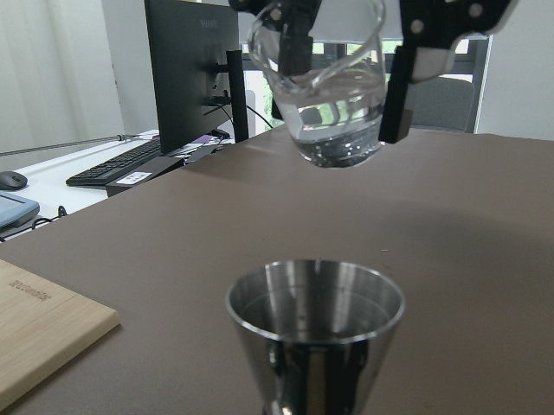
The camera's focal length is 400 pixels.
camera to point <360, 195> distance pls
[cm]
Around 73.5 cm.

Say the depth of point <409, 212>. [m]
Around 0.663 m.

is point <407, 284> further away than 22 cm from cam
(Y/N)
Y.

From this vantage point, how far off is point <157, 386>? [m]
Around 0.351 m.

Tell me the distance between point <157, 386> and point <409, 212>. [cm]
Around 47.2 cm.

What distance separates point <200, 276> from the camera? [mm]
Around 507 mm.

